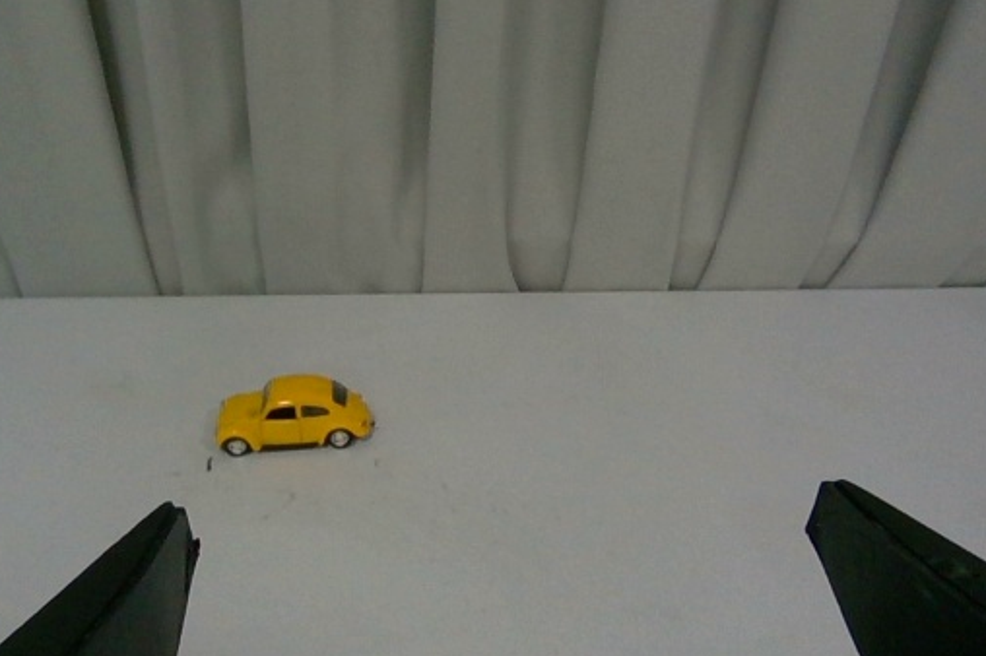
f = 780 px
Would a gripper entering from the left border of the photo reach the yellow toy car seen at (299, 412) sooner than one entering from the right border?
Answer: Yes.
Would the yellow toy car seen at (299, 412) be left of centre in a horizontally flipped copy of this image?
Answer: No.
